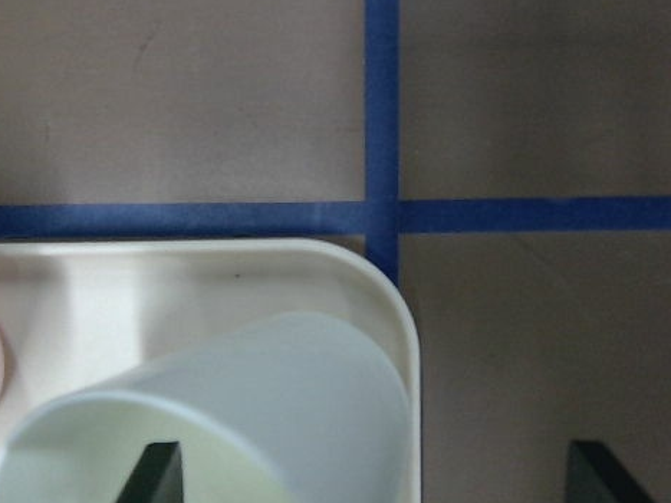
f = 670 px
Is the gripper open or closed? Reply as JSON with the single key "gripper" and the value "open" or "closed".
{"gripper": "open"}
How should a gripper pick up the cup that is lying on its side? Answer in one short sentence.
Grip it gently so that its wall isn't crushed, and lift it clear of the tray's rim.
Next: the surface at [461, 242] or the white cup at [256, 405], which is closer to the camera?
white cup at [256, 405]
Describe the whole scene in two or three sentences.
A pale cup lies on its side in a white tray with rounded corners, on a brownish-grey surface marked with crossing strips of blue tape. Dark gripper fingertips show at the bottom edge of the view, and part of a pinkish object is just visible at the left edge.
